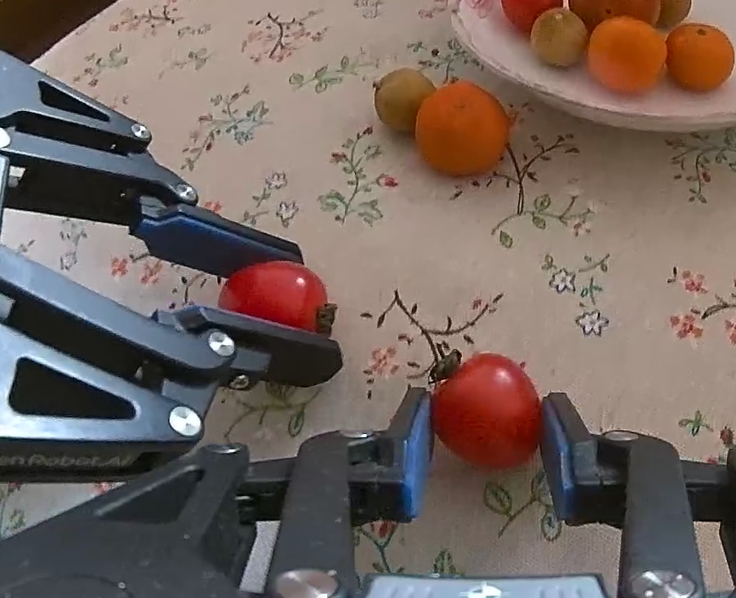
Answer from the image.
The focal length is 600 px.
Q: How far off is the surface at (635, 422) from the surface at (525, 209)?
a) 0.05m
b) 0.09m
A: b)
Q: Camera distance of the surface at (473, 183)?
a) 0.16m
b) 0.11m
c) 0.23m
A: c)
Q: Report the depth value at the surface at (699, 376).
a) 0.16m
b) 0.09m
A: a)
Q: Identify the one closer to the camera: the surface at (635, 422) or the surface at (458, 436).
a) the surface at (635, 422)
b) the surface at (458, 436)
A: b)
